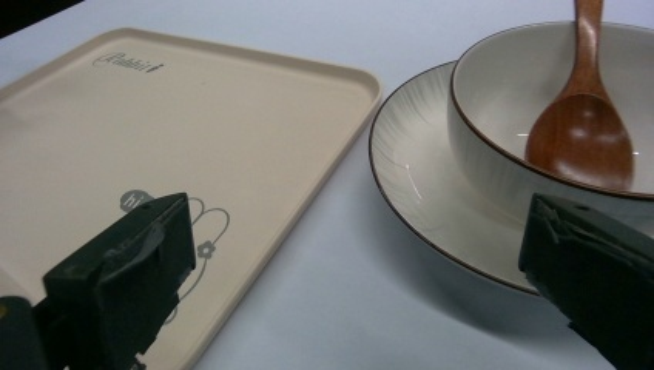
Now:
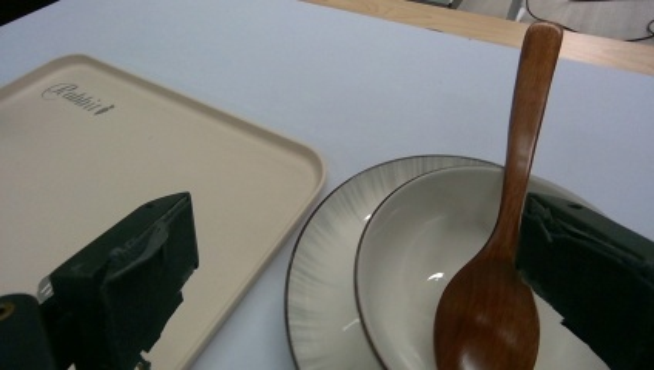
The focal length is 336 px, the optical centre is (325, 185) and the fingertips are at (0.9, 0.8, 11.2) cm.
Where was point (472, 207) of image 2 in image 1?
[538, 77]
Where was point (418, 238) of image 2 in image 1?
[490, 112]
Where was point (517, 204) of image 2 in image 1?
[592, 44]
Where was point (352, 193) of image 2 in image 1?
[413, 92]
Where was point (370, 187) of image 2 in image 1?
[429, 86]
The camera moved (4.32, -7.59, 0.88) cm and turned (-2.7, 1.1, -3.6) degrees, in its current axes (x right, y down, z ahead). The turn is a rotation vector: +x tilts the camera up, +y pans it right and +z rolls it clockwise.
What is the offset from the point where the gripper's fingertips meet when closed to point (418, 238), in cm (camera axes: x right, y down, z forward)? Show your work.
Match in image 1: (490, 112)
Lens distortion: small
Without the rotation = (490, 112) rotated by (2.7, -1.1, 3.6) degrees = (489, 106)
Shift in y = 106 - 238 = -132 px
Pixels from centre = 106 - 185 = -79 px
Depth = (focal length * move down - pixels from centre * move ahead) / shift = (336 * (-7.59) - (-79) * 0.88) / (-132) = (-2550.24 - (-69.52)) / (-132) = -2480.72 / (-132) = 18.8 cm
Right of the camera = (x - centre x) * depth / focal length = (418 - 325) * 18.8 / 336 = 5.2 cm
Down from the camera = (y - centre y) * depth / focal length = (238 - 185) * 18.8 / 336 = 3.0 cm
From the fingertips = (right, down, depth) - fingertips = (5.2, 3.0, 18.8) - (0.9, 0.8, 11.2) = (4.3, 2.2, 7.6) cm
Between the fingers? no
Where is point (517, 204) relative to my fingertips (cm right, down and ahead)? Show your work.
Match in image 1: (592, 44)
Lens distortion: small
Without the rotation = (592, 44) rotated by (2.7, -1.1, 3.6) degrees = (596, 44)
Shift in y = 44 - 204 = -160 px
Pixels from centre = 44 - 185 = -141 px
Depth = (focal length * move down - pixels from centre * move ahead) / shift = (336 * (-7.59) - (-141) * 0.88) / (-160) = (-2550.24 - (-124.08)) / (-160) = -2426.16 / (-160) = 15.2 cm
Right of the camera = (x - centre x) * depth / focal length = (517 - 325) * 15.2 / 336 = 8.7 cm
Down from the camera = (y - centre y) * depth / focal length = (204 - 185) * 15.2 / 336 = 0.9 cm
From the fingertips = (right, down, depth) - fingertips = (8.7, 0.9, 15.2) - (0.9, 0.8, 11.2) = (7.8, 0.1, 4.0) cm
Between the fingers? no
